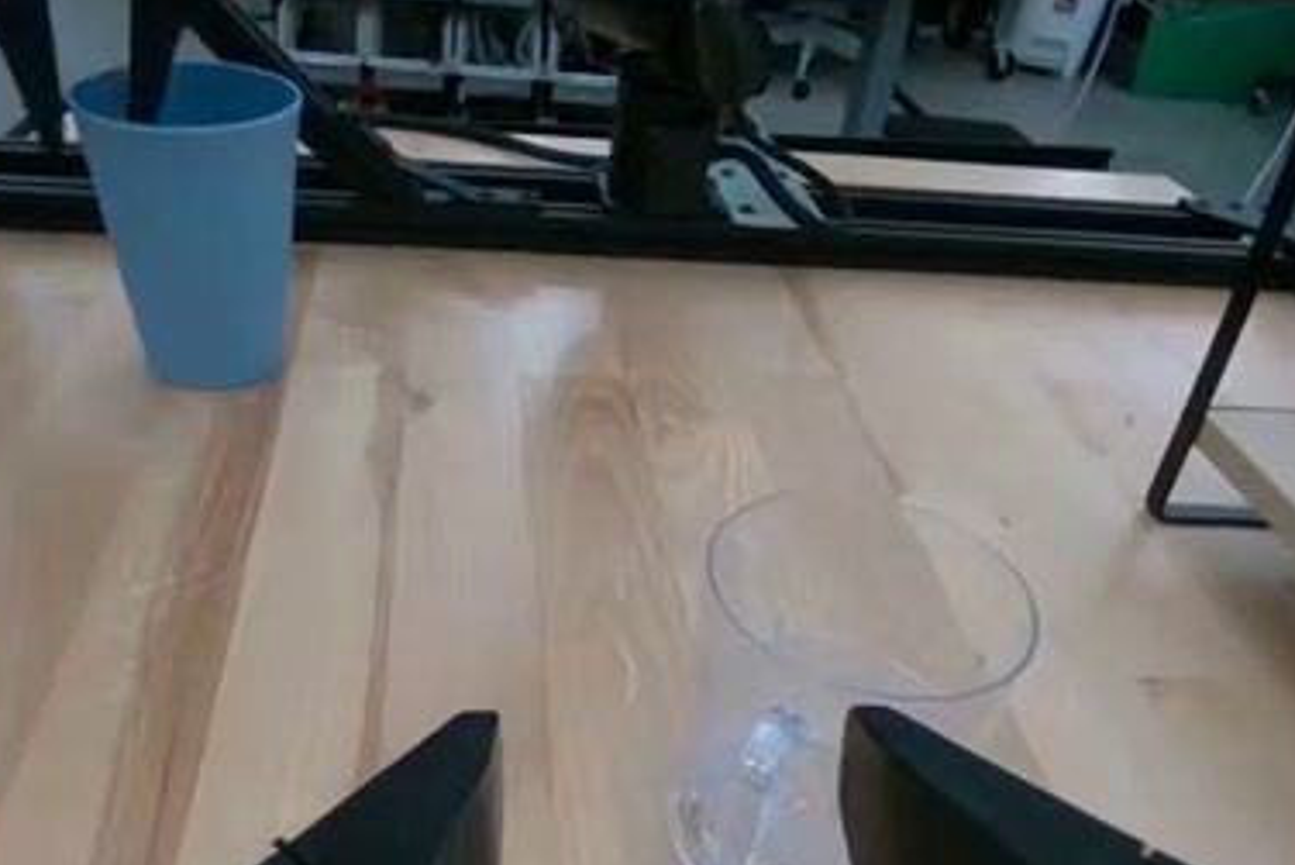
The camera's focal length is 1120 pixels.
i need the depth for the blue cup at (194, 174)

The blue cup at (194, 174) lies at roughly 0.379 m from the camera.

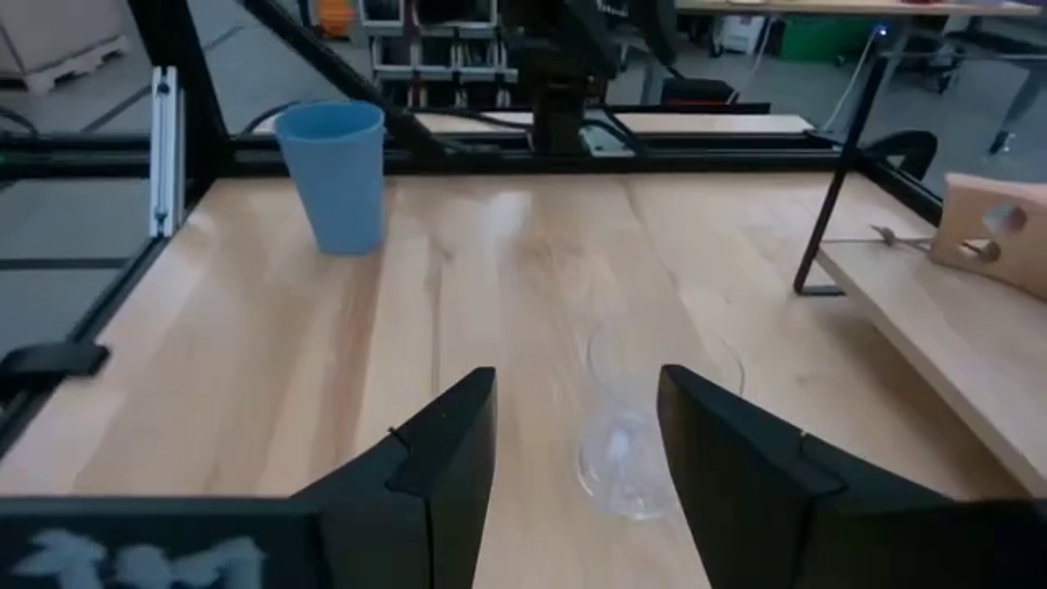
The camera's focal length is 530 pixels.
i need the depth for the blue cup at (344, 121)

The blue cup at (344, 121) lies at roughly 0.428 m from the camera.

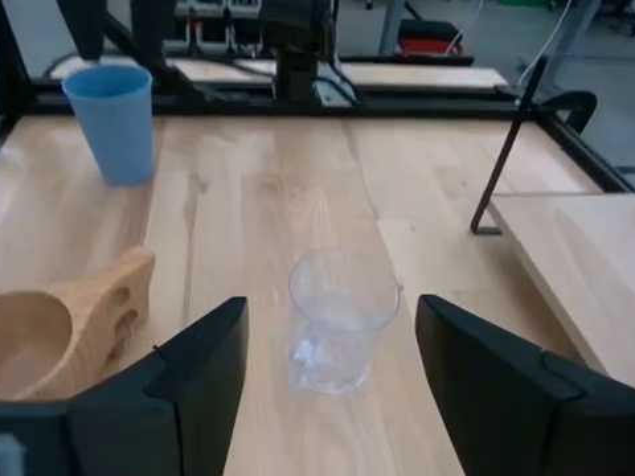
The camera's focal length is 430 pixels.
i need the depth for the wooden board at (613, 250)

The wooden board at (613, 250) lies at roughly 0.372 m from the camera.

